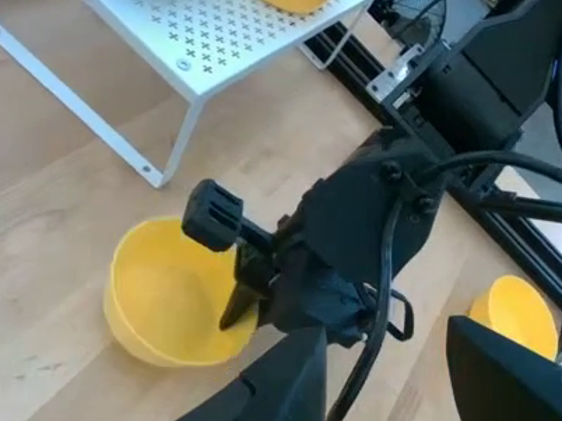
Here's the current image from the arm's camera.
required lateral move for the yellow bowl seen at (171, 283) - Left
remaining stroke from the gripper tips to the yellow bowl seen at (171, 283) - 24.4 cm
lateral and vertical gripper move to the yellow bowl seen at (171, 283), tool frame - 15.0 cm to the left, 9.4 cm down
